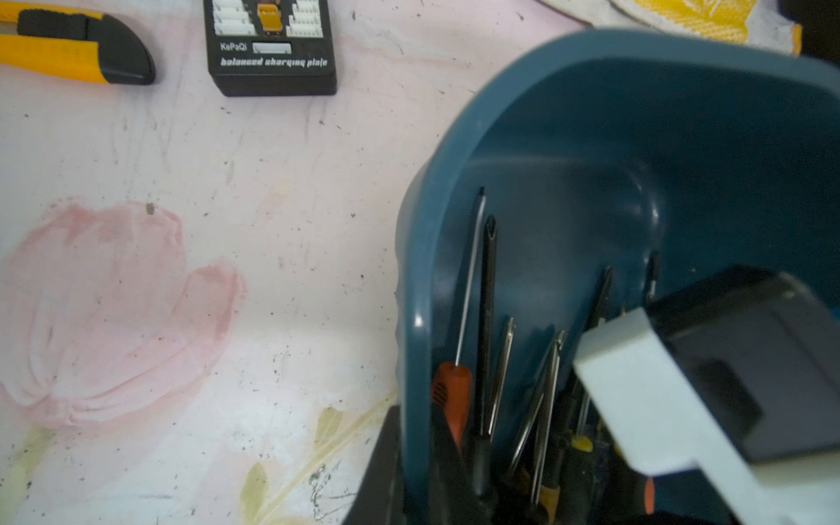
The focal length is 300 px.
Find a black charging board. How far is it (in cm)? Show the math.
Pixel: (269, 39)
Endpoints: (207, 48), (332, 46)
Apparent size = sqrt((332 - 207)**2 + (48 - 46)**2) = 125 px
Physical size ~ 6.9 cm
Distance from the camera = focal length * physical size / apparent size = 300 * 6.9 / 125 = 16.6 cm
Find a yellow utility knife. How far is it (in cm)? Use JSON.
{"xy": [65, 42], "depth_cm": 15.2}
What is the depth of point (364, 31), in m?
0.20
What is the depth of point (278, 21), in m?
0.17
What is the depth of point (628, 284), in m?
0.16
